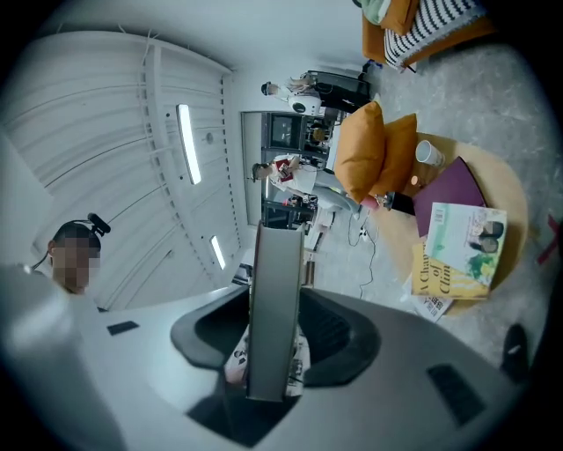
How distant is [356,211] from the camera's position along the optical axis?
1776 mm

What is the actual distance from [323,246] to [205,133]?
3.922 metres

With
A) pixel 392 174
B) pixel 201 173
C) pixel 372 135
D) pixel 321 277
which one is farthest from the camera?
pixel 321 277

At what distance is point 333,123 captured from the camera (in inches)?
85.45

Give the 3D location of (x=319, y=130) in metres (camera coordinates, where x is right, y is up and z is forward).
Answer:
(1.054, 2.231, 2.631)

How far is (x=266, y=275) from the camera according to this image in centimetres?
9.4

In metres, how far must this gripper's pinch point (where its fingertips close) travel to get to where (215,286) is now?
4.488

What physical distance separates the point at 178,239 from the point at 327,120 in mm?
3703

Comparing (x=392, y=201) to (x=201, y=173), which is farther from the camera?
(x=201, y=173)

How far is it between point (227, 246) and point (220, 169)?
2358 millimetres

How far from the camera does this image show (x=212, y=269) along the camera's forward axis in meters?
3.458

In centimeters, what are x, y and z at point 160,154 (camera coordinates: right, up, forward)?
(-157.8, 99.8, 137.7)

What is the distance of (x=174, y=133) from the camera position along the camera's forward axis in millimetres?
1521

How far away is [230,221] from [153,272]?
275.1cm

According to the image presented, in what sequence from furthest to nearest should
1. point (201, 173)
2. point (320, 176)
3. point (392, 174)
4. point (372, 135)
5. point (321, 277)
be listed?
1. point (321, 277)
2. point (201, 173)
3. point (320, 176)
4. point (392, 174)
5. point (372, 135)

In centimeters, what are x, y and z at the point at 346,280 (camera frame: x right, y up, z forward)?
(106.2, -80.0, 176.1)

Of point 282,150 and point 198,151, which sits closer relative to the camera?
point 198,151

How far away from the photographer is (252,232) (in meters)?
4.778

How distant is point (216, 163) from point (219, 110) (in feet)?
4.087

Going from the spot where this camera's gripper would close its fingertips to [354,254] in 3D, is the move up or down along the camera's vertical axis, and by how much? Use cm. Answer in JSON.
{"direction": "down", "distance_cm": 33.8}

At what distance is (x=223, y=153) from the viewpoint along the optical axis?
9.931 ft

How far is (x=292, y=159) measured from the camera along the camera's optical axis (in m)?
1.559

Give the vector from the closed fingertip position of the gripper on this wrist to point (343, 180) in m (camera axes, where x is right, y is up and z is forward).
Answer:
(0.313, 0.259, 0.430)

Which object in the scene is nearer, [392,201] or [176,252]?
[392,201]

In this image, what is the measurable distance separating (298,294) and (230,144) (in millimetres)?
3788

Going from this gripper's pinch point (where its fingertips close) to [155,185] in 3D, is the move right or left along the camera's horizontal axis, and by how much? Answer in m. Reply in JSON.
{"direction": "left", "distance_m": 1.715}

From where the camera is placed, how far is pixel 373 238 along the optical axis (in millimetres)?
1306
